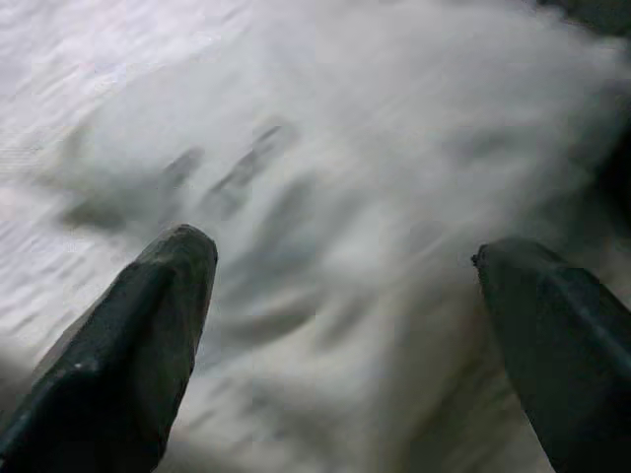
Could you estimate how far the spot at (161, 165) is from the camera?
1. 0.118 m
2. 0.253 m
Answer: 2
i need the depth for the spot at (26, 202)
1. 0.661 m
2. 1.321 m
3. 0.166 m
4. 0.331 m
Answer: 4
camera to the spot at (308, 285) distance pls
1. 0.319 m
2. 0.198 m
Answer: 2
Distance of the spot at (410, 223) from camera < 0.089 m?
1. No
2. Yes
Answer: 1
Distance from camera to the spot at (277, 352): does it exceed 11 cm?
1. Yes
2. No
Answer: 1
